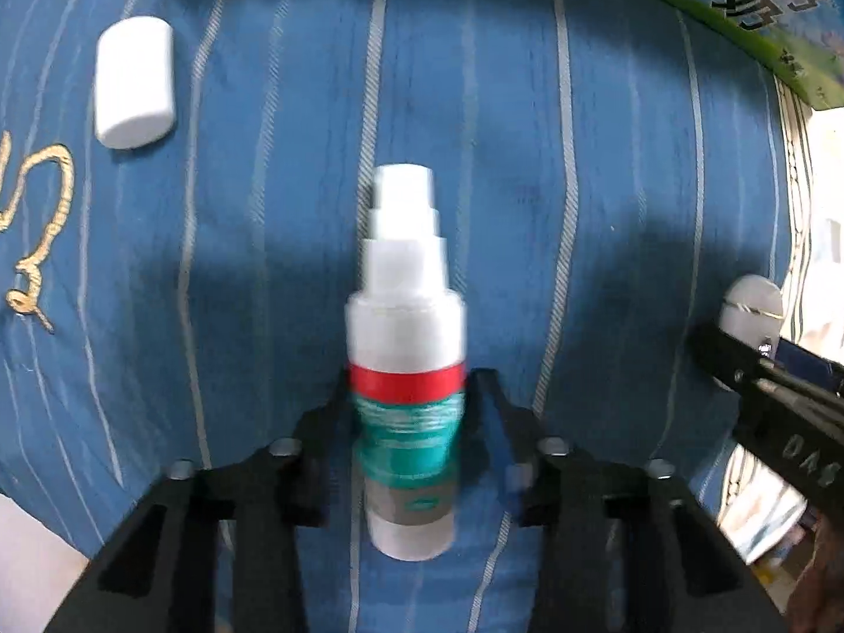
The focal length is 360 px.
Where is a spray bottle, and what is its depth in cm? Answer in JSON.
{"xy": [406, 323], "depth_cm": 8.6}
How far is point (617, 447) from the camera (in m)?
0.118
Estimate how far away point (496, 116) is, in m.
0.094
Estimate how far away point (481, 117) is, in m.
0.094
